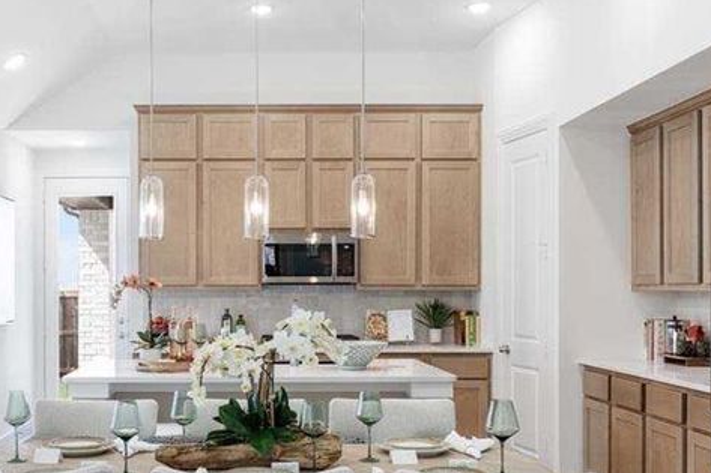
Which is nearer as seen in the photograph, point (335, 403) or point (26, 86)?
point (335, 403)

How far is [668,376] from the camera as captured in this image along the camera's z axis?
4703 mm

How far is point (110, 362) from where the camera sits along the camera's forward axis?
529cm

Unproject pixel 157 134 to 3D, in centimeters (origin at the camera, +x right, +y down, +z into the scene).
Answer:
(-146, -75, 672)

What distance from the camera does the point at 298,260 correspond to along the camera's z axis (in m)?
6.73

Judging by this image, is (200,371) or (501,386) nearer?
(200,371)

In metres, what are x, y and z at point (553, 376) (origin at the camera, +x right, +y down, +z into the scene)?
(1.16, 0.83, 5.62)

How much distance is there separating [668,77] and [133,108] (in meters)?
3.93

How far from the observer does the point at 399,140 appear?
6931 millimetres

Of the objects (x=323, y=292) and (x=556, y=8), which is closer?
(x=556, y=8)

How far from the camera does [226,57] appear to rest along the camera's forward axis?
707 centimetres

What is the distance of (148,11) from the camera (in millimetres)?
6031

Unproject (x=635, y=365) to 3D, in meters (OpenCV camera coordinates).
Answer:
(1.51, 0.71, 5.25)

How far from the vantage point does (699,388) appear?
4.31 meters

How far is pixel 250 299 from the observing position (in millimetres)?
7001

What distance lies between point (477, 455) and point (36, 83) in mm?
4742

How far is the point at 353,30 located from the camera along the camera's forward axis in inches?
260

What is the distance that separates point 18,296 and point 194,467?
534 cm

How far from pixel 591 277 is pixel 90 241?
439cm

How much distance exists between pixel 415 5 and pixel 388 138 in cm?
113

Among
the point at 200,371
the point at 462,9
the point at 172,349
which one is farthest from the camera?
the point at 462,9

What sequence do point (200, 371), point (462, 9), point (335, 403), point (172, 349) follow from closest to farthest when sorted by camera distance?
point (200, 371)
point (335, 403)
point (172, 349)
point (462, 9)

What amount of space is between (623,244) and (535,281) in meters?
0.58
